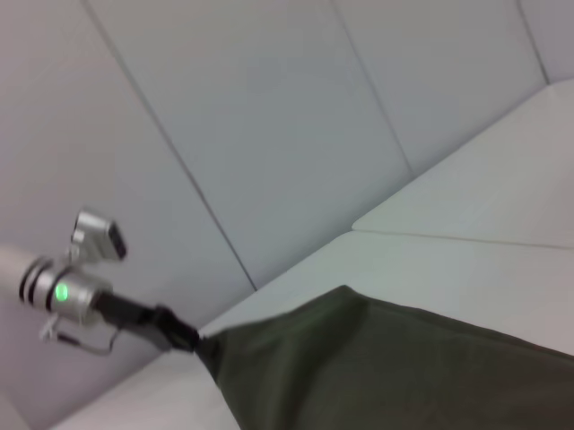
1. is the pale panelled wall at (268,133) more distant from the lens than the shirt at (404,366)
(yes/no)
yes
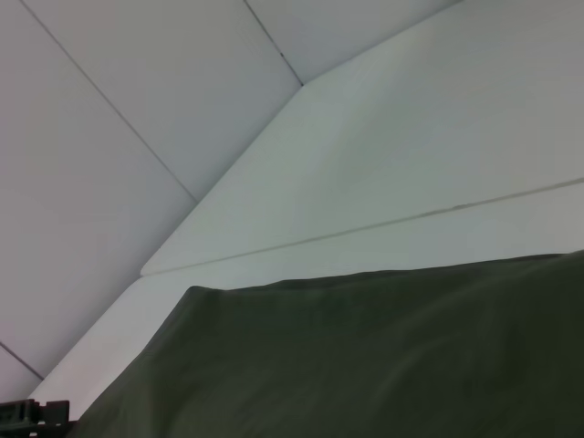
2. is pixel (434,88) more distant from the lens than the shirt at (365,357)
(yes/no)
yes
